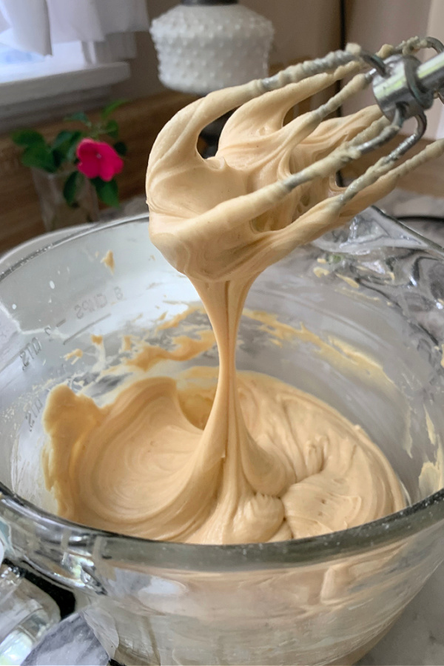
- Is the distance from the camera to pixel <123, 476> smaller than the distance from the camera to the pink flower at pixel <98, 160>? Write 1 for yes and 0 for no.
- 1
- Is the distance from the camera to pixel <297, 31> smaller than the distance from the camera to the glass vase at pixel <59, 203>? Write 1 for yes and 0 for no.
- 0
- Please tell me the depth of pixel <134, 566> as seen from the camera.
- About 342 mm
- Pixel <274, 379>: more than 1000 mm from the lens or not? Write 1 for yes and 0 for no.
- 0
